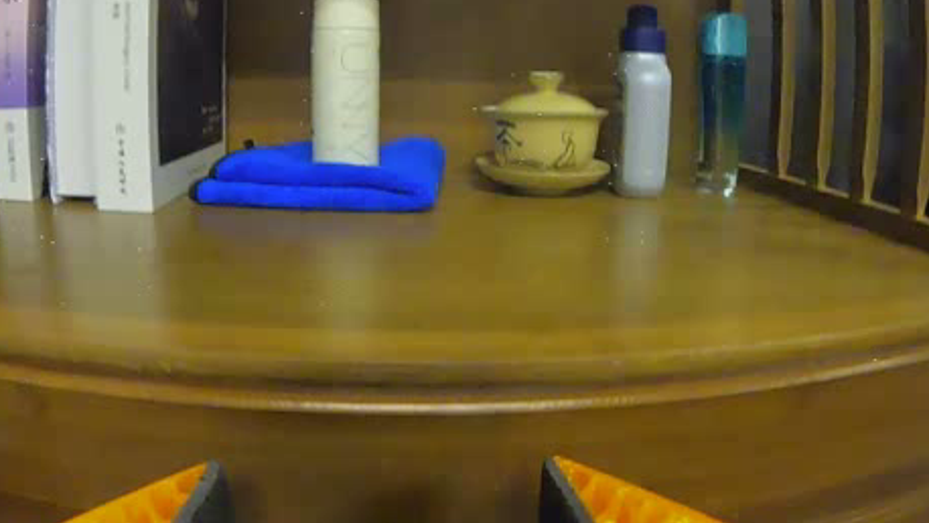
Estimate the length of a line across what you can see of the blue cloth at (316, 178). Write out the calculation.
True size ≈ 14.2 cm
Edge pixels: (197, 184), (442, 172)
Size in the image = √((442 − 197)² + (184 − 172)²) = 245 px
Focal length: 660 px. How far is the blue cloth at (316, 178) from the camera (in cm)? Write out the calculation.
Depth = focal length × true size / size in the image = 660 × 14.2 / 245 = 38.3 cm
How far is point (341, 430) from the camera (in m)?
0.17
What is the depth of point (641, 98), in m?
0.39
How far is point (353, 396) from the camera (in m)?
0.17
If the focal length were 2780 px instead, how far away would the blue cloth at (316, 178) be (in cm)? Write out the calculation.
Depth = focal length × true size / size in the image = 2780 × 14.2 / 245 = 161.1 cm
